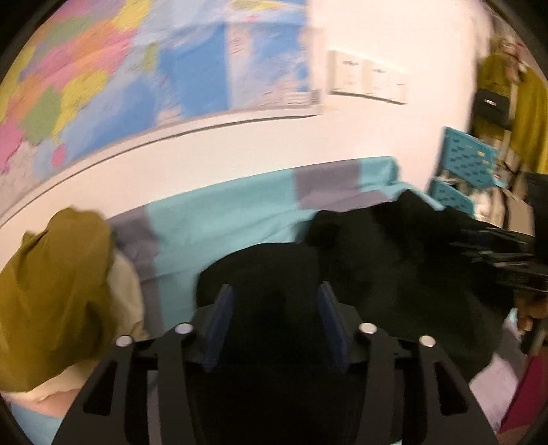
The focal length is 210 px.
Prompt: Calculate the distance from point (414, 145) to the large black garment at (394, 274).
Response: 50.1cm

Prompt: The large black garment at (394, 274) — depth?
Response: 17.9cm

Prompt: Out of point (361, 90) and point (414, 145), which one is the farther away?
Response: Point (414, 145)

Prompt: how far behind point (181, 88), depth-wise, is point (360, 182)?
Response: 21.8cm

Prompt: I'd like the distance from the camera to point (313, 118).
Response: 31.1cm

